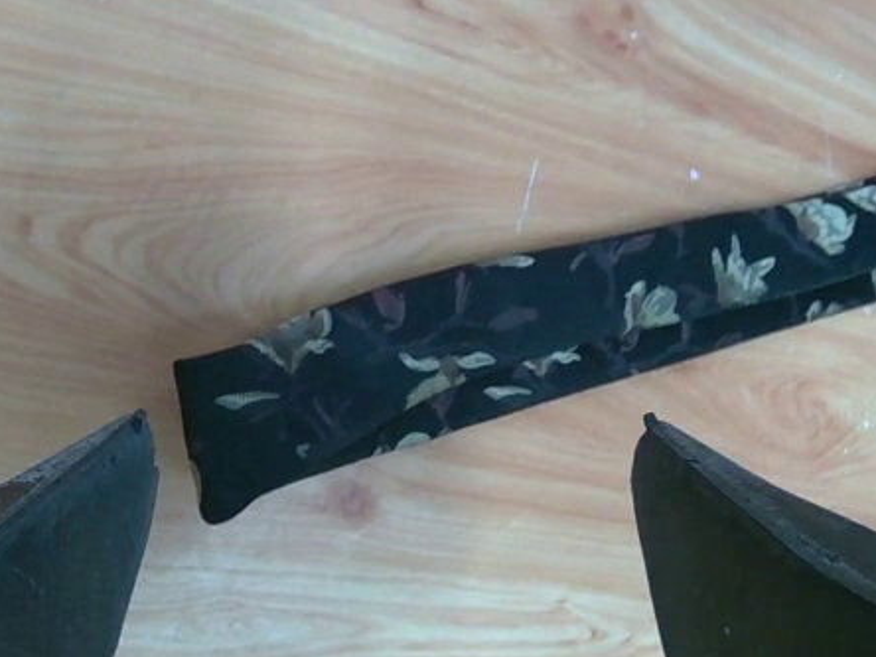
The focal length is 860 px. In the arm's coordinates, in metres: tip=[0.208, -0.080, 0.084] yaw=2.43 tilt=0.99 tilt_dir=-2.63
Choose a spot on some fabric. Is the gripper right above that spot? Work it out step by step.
Fabric: pixel (437, 354)
Where the gripper would land: (266, 410)
Error right in the image ≈ 0.049 m
Error up in the image ≈ 0.014 m
Image right, in the arm's axes = (cos(yaw), sin(yaw)) = (cos(2.43), sin(2.43)) = (-0.757, 0.653)
Image up, in the arm's axes = (-sin(yaw), cos(yaw)) = (-0.653, -0.757)
Move = error right · image right + error up · image up = 0.049 · (-0.757, 0.653) + 0.014 · (-0.653, -0.757) = (-0.046, 0.021) m
Target = tip + move = (0.208, -0.080) + (-0.046, 0.021) = (0.162, -0.059) m
Length of the move = √((-0.046)² + 0.021²) = 0.051 m
Lined up (within 0.02 m)? 0.051 ≥ 0.02, so no
